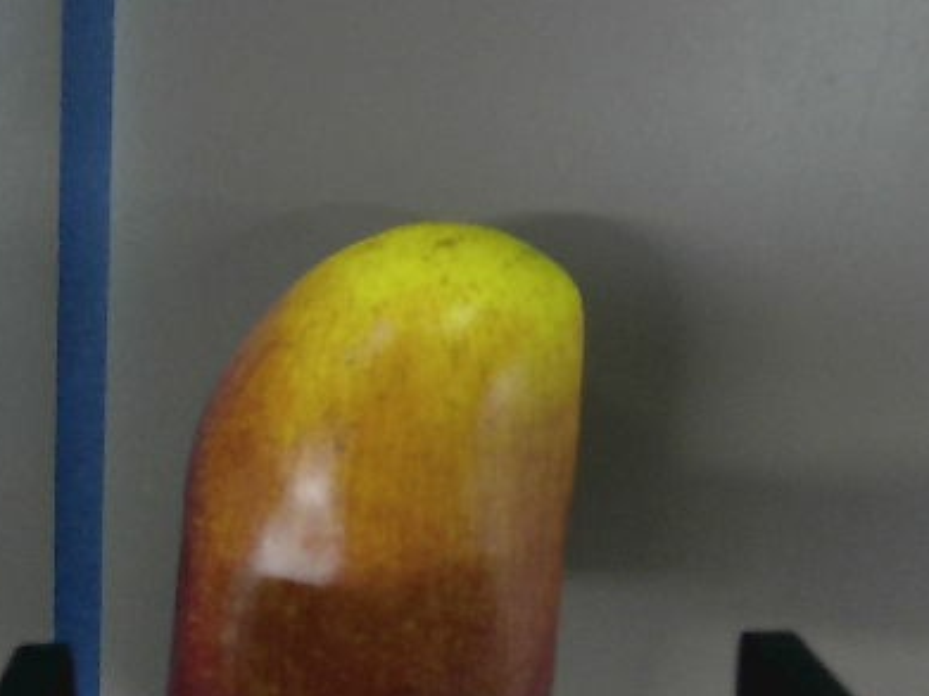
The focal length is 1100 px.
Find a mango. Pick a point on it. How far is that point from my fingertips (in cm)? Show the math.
Where the fingertips would meet: pixel (397, 662), depth ≈ 16.0 cm
Mango: pixel (378, 488), depth ≈ 15.4 cm
Ahead = object depth − fingertip depth = 15.4 − 16.0 = -0.6 cm
Right of the fingertips ≈ -0.3 cm
Down from the fingertips ≈ -2.7 cm
Straight-line distance = √(ahead² + right² + down²) = √((-0.6)² + (-0.3)² + (-2.7)²) = 2.8 cm
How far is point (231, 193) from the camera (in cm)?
20.1
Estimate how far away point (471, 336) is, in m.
0.15
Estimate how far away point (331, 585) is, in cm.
15.5
